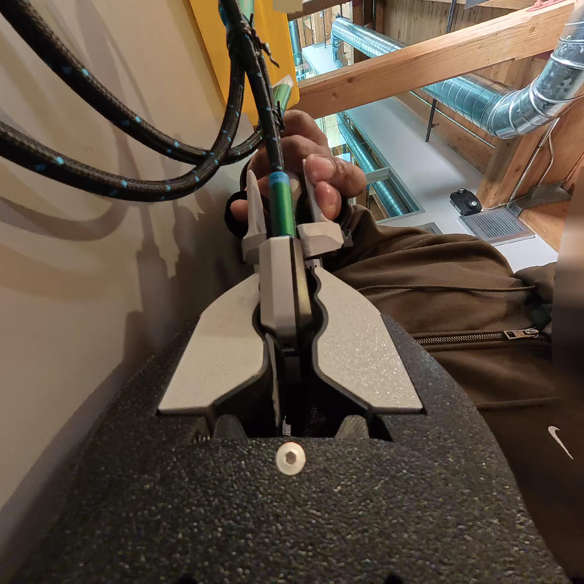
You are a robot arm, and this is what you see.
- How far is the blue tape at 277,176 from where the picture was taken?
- About 10.1 cm.
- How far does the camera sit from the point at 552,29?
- About 135.9 cm.
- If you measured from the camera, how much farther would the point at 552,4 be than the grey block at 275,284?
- About 125.3 cm.
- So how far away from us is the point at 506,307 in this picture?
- About 29.3 cm.
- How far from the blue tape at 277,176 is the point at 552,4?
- About 243.2 cm.
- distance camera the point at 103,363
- About 8.0 cm.
